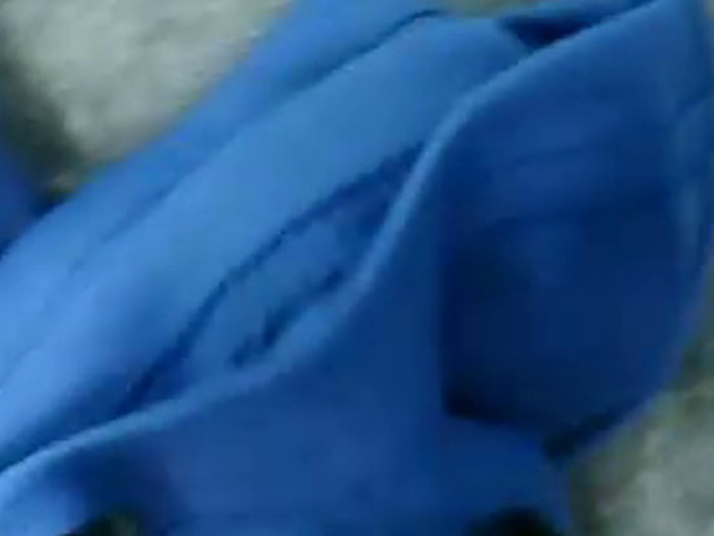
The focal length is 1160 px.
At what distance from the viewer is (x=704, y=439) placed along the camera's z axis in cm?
14.8

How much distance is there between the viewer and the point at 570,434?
13.8 cm

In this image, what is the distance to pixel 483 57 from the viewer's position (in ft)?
0.400

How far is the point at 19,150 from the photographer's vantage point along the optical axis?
16.0 centimetres

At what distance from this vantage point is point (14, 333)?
0.427 ft

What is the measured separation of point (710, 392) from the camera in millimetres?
147

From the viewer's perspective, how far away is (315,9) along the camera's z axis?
13.8cm

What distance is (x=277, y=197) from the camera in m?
0.119
